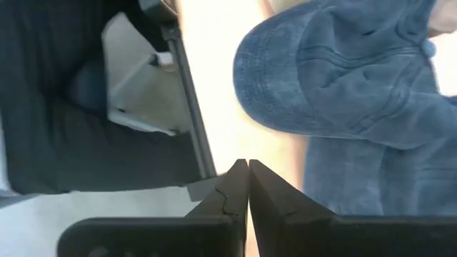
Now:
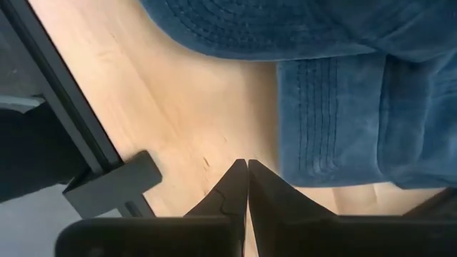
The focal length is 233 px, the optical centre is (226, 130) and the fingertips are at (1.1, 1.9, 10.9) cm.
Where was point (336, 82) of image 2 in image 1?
[344, 153]
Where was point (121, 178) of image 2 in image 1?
[211, 184]
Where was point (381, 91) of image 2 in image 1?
[380, 166]
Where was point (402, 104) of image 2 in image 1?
[393, 176]
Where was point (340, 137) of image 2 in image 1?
[348, 190]
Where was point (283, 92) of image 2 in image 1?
[308, 153]
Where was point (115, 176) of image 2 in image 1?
[209, 182]
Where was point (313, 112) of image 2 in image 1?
[328, 170]
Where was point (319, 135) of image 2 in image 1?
[331, 186]
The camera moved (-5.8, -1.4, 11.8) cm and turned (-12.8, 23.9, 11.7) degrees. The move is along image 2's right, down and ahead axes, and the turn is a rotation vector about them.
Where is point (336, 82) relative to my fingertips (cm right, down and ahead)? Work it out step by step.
Match in image 1: (344, 153)
Lens distortion: small
With the camera's turn undone = (344, 153) rotated by (12.8, -23.9, -11.7) degrees = (236, 88)
Shift in x = 236 − 336 = -100 px
Pixels from centre = 236 − 226 = 10 px
Depth = (focal length × move right − pixels from centre × move ahead) ÷ shift = (233 × (-5.8) − 10 × 11.8) ÷ (-100) = (-1351.4 − 118) ÷ (-100) = -1469.4 ÷ (-100) = 14.7 cm
Right of the camera = (x − centre x) × depth ÷ focal length = (336 − 226) × 14.7 ÷ 233 = 6.9 cm
Down from the camera = (y − centre y) × depth ÷ focal length = (82 − 130) × 14.7 ÷ 233 = -3.0 cm
From the fingertips = (right, down, depth) − fingertips = (6.9, -3.0, 14.7) − (1.1, 1.9, 10.9) = (5.8, -4.9, 3.8) cm
Would closing now pinch that exact spot? no
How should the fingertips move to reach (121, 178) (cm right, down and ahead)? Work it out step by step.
Match in image 1: (211, 184)
Lens distortion: small
With the camera's turn undone = (211, 184) rotated by (12.8, -23.9, -11.7) degrees = (114, 146)
Shift in y = 146 − 178 = -32 px
Pixels from centre = 146 − 130 = 16 px
Depth = (focal length × move down − pixels from centre × move ahead) ÷ shift = (233 × (-1.4) − 16 × 11.8) ÷ (-32) = (-326.2 − 188.8) ÷ (-32) = -515 ÷ (-32) = 16.1 cm
Right of the camera = (x − centre x) × depth ÷ focal length = (121 − 226) × 16.1 ÷ 233 = -7.3 cm
Down from the camera = (y − centre y) × depth ÷ focal length = (178 − 130) × 16.1 ÷ 233 = 3.3 cm
From the fingertips = (right, down, depth) − fingertips = (-7.3, 3.3, 16.1) − (1.1, 1.9, 10.9) = (-8.4, 1.4, 5.2) cm
Would closing now pinch that exact spot? no
